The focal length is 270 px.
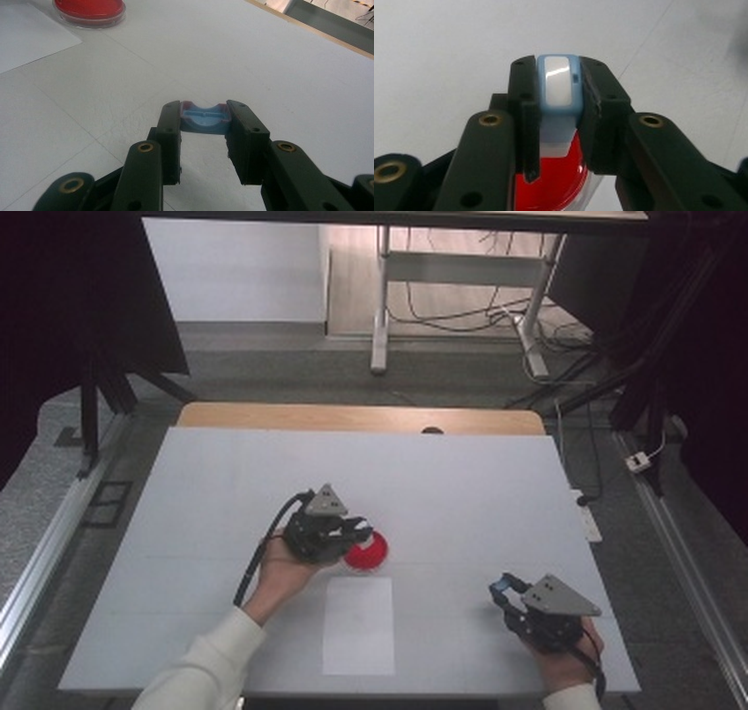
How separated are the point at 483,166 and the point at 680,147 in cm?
4.9

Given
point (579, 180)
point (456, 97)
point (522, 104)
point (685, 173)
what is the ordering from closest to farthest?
point (685, 173) → point (522, 104) → point (579, 180) → point (456, 97)

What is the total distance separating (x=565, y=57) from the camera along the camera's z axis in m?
0.108

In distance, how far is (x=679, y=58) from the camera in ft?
0.814

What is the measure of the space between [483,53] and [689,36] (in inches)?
7.50

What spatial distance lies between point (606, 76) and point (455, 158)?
0.199 ft

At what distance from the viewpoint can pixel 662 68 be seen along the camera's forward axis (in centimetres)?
23.9

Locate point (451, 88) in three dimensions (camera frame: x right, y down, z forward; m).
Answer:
(-0.082, -0.012, 0.197)

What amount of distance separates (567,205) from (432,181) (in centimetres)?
10.0

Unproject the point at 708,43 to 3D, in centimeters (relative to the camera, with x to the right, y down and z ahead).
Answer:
(13.5, -5.7, 26.4)

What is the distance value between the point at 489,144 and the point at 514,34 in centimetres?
18.5

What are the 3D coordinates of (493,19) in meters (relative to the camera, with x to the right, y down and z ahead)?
(-0.062, -0.078, 0.244)

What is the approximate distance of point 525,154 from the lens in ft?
0.292

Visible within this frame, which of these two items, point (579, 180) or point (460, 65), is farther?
point (460, 65)

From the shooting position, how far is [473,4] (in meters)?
0.252

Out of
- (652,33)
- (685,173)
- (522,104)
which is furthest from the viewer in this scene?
(652,33)

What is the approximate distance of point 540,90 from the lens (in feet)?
0.331

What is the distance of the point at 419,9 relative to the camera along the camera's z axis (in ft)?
0.782

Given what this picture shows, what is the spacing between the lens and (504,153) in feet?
0.215

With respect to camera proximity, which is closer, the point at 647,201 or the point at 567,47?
the point at 647,201

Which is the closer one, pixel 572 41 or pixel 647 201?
pixel 647 201

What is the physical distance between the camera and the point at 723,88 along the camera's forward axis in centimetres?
23.6

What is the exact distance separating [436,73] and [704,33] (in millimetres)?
245
